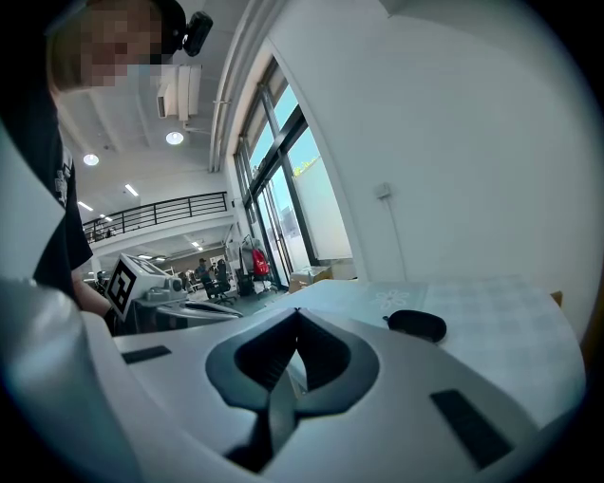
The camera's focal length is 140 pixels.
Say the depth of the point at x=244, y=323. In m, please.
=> ~0.079m
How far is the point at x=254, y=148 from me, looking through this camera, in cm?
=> ~315.8cm
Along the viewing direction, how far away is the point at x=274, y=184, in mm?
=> ~2500mm
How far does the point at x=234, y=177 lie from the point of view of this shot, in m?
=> ~4.108m
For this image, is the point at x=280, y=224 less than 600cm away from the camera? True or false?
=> true
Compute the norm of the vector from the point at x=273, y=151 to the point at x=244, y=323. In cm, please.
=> ~254.3cm
